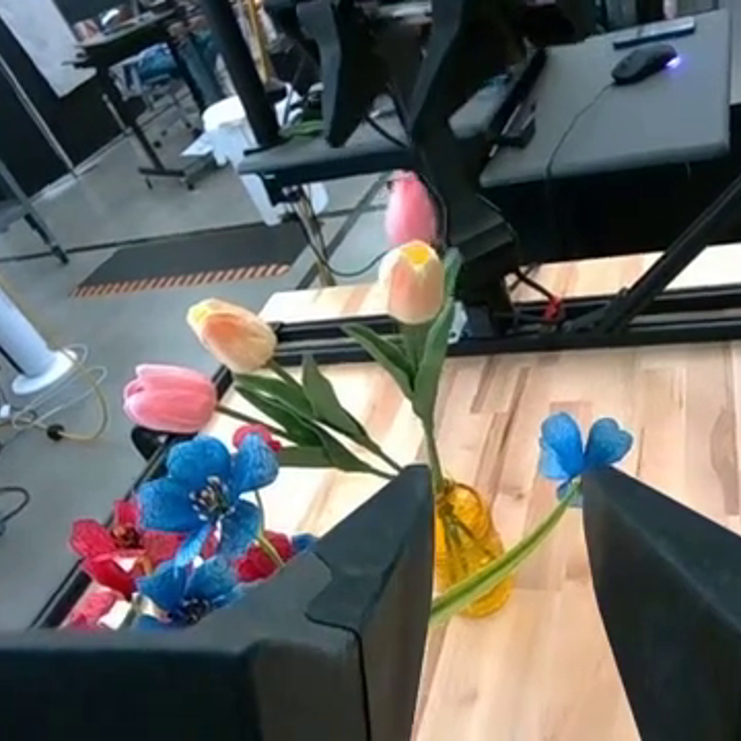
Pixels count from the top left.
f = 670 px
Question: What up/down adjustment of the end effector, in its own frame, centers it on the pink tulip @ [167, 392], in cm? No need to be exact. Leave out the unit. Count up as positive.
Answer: -7

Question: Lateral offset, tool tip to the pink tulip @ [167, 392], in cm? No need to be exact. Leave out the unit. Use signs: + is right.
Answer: -16

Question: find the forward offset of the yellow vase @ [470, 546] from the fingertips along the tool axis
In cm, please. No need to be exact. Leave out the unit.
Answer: 32

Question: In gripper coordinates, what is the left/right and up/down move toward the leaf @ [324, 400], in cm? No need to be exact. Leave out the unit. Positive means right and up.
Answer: -9, -10

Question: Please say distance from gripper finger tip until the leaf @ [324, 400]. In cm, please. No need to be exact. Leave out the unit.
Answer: 32

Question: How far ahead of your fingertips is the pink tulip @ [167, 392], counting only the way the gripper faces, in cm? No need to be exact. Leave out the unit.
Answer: 23

